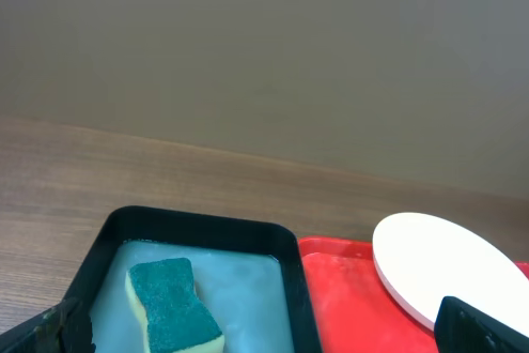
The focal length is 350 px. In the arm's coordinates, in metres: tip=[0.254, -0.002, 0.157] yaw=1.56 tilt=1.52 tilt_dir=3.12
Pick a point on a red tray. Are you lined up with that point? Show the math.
Red tray: pixel (380, 351)
Going straight down, the gripper lands: below the image
Error right in the image ≈ 0.142 m
Error up in the image ≈ 0.133 m
Image right, in the arm's axes = (cos(yaw), sin(yaw)) = (cos(1.56), sin(1.56)) = (0.011, 1.000)
Image up, in the arm's axes = (-sin(yaw), cos(yaw)) = (-1.000, 0.011)
Move = error right × image right + error up × image up = 0.142 × (0.011, 1.000) + 0.133 × (-1.000, 0.011) = (-0.131, 0.143) m
New position = tip + move = (0.254, -0.002) + (-0.131, 0.143) = (0.123, 0.141) m
Length of the move = √((-0.131)² + 0.143²) = 0.194 m
Lined up (within 0.02 m)? 0.194 ≥ 0.02, so no
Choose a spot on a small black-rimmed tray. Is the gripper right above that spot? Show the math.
Small black-rimmed tray: pixel (239, 251)
Going straight down, the gripper lands: below the image
Error right in the image ≈ 0.008 m
Error up in the image ≈ 0.233 m
Image right, in the arm's axes = (cos(yaw), sin(yaw)) = (cos(1.56), sin(1.56)) = (0.011, 1.000)
Image up, in the arm's axes = (-sin(yaw), cos(yaw)) = (-1.000, 0.011)
Move = error right × image right + error up × image up = 0.008 × (0.011, 1.000) + 0.233 × (-1.000, 0.011) = (-0.233, 0.011) m
New position = tip + move = (0.254, -0.002) + (-0.233, 0.011) = (0.021, 0.009) m
Length of the move = √((-0.233)² + 0.011²) = 0.233 m
Lined up (within 0.02 m)? 0.233 ≥ 0.02, so no
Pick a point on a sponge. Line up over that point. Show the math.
Sponge: pixel (183, 336)
Going straight down, the gripper lands: below the image
Error right in the image ≈ -0.028 m
Error up in the image ≈ 0.099 m
Image right, in the arm's axes = (cos(yaw), sin(yaw)) = (cos(1.56), sin(1.56)) = (0.011, 1.000)
Image up, in the arm's axes = (-sin(yaw), cos(yaw)) = (-1.000, 0.011)
Move = error right × image right + error up × image up = -0.028 × (0.011, 1.000) + 0.099 × (-1.000, 0.011) = (-0.099, -0.027) m
New position = tip + move = (0.254, -0.002) + (-0.099, -0.027) = (0.155, -0.029) m
Length of the move = √((-0.099)² + (-0.027)²) = 0.103 m
Lined up before moving (within 0.02 m)? 0.103 ≥ 0.02, so no
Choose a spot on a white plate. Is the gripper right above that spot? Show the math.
White plate: pixel (437, 261)
Going straight down, the gripper lands: below the image
Error right in the image ≈ 0.252 m
Error up in the image ≈ 0.267 m
Image right, in the arm's axes = (cos(yaw), sin(yaw)) = (cos(1.56), sin(1.56)) = (0.011, 1.000)
Image up, in the arm's axes = (-sin(yaw), cos(yaw)) = (-1.000, 0.011)
Move = error right × image right + error up × image up = 0.252 × (0.011, 1.000) + 0.267 × (-1.000, 0.011) = (-0.264, 0.255) m
New position = tip + move = (0.254, -0.002) + (-0.264, 0.255) = (-0.010, 0.253) m
Length of the move = √((-0.264)² + 0.255²) = 0.367 m
Lined up (within 0.02 m)? 0.367 ≥ 0.02, so no
